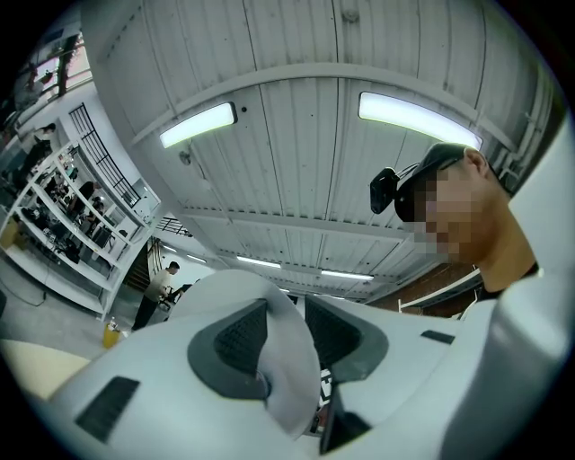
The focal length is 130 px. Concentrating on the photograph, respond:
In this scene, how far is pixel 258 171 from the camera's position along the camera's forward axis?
1.849 meters

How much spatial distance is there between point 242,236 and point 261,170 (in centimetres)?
215.4

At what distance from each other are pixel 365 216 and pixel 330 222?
0.592m

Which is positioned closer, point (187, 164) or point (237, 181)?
point (187, 164)

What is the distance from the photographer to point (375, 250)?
270.1 cm

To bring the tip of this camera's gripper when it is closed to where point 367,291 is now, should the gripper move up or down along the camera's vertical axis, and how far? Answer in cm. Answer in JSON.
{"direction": "down", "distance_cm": 258.3}

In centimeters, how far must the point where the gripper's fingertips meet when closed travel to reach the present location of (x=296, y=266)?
431.3

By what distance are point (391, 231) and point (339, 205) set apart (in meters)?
1.094

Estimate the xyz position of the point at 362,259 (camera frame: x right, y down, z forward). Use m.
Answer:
(1.855, 0.695, 3.118)

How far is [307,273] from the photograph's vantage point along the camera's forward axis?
418.9cm

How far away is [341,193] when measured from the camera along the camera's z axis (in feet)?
6.032

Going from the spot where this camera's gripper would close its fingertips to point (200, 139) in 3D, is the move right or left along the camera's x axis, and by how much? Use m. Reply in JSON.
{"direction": "left", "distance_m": 1.250}

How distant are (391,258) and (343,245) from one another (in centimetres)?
134.3

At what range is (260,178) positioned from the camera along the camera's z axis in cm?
194.1

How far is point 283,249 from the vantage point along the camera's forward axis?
3.571 meters

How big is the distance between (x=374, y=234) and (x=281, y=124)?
211.0cm

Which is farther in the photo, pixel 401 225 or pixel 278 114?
pixel 401 225

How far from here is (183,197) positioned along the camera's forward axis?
2.721 metres

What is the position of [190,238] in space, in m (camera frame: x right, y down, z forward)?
(-4.312, 0.323, 5.361)

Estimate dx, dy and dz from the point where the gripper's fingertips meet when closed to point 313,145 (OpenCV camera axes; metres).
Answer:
(0.282, -1.032, 1.296)

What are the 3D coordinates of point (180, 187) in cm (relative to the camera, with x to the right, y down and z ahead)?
(-235.4, -96.5, 247.0)

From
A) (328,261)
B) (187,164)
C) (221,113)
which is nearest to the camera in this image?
(221,113)

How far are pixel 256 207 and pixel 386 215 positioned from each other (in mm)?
2242

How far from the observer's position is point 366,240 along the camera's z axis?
251.2cm

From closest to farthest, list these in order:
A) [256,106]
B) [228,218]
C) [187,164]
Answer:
[256,106]
[187,164]
[228,218]

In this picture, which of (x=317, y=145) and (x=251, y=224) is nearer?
(x=317, y=145)

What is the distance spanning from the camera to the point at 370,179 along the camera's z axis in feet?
5.048
